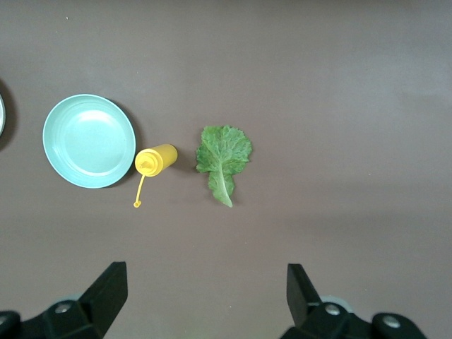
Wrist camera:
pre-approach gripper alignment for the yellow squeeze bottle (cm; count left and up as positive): (+10.9, +4.3)
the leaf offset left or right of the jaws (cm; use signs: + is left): -0.9
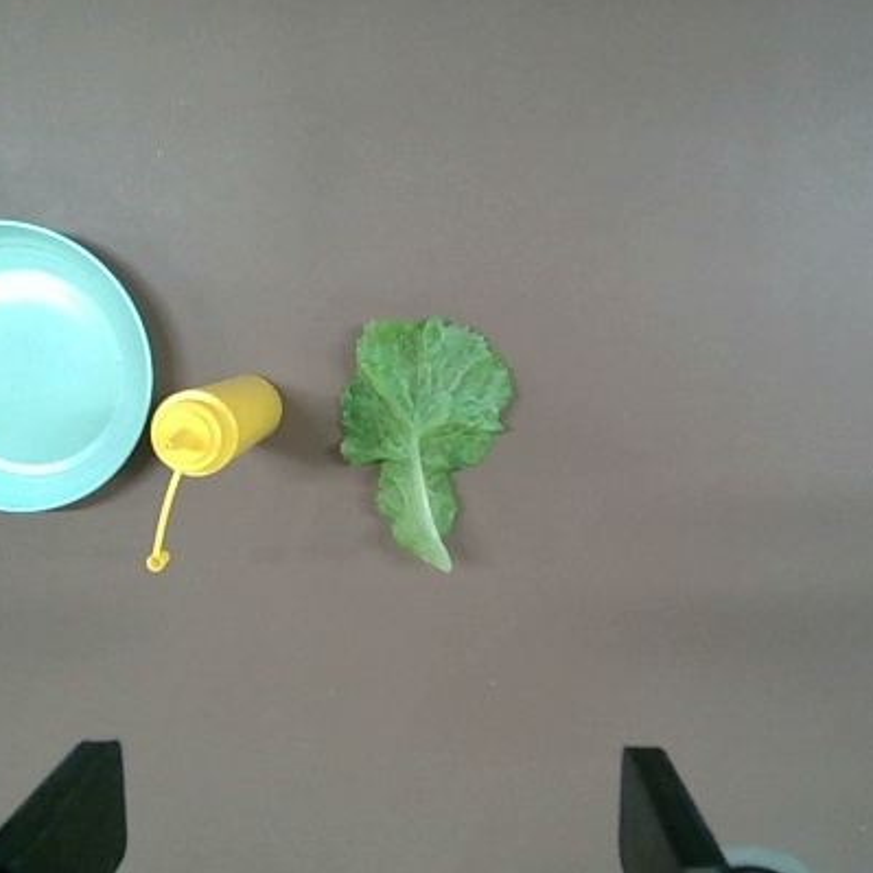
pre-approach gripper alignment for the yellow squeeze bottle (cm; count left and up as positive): (+10.9, +4.3)
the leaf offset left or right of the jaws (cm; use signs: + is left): -0.9
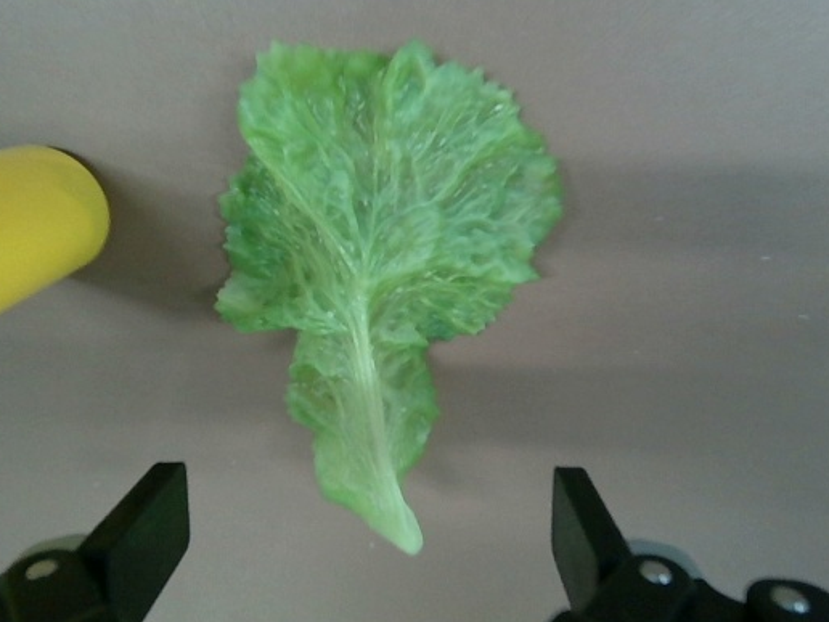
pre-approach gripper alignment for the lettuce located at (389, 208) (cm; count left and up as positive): (-0.2, +7.0)
